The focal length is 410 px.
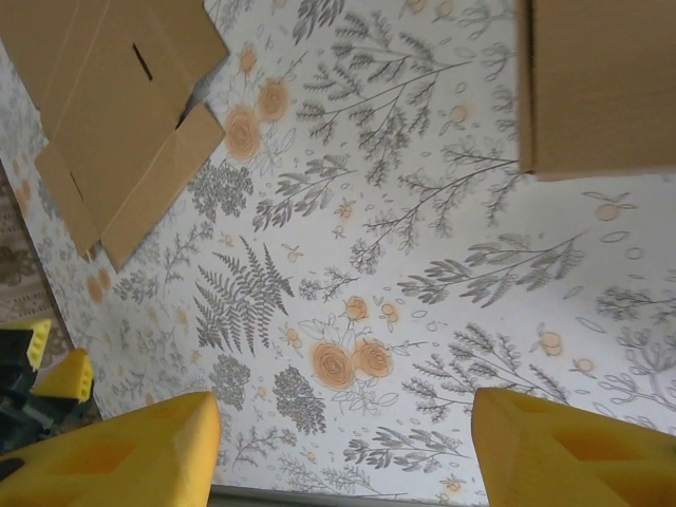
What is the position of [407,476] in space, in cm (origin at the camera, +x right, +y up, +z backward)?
(4.9, -16.6, -30.4)

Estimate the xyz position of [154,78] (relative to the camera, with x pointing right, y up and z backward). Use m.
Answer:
(-0.161, 0.150, -0.352)

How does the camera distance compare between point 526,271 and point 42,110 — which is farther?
point 42,110

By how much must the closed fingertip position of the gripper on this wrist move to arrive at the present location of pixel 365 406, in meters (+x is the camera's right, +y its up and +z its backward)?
(0.018, -0.080, -0.218)

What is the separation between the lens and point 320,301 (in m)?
0.314

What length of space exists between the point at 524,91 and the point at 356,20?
4.99 inches

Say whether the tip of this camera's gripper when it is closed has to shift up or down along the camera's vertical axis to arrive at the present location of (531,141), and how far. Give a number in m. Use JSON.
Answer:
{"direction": "up", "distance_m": 0.082}

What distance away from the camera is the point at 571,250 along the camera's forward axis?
0.208 metres

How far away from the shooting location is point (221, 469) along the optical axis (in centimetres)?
45.9

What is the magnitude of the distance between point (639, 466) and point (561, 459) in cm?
1.1

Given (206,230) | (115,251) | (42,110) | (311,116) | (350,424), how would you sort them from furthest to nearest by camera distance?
(42,110)
(115,251)
(206,230)
(350,424)
(311,116)

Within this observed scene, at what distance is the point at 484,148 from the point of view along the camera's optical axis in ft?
0.725

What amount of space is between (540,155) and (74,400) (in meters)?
0.483

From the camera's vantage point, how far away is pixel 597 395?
0.216m

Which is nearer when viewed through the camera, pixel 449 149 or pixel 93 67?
pixel 449 149

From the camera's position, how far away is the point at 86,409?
1.427 feet

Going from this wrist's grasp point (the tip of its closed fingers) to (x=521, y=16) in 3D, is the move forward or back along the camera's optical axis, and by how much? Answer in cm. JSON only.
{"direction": "forward", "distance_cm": 6.9}

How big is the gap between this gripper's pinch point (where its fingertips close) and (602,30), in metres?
0.160

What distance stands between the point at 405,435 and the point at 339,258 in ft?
0.447

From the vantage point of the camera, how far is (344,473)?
342mm

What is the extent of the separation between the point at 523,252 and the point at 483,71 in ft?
0.321

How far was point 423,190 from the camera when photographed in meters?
0.247

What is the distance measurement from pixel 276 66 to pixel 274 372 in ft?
0.818

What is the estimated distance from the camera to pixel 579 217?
0.665 ft

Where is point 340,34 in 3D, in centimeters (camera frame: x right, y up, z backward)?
(0.0, 13.6, -25.5)

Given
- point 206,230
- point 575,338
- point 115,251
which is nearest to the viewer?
point 575,338

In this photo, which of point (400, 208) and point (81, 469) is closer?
point (81, 469)
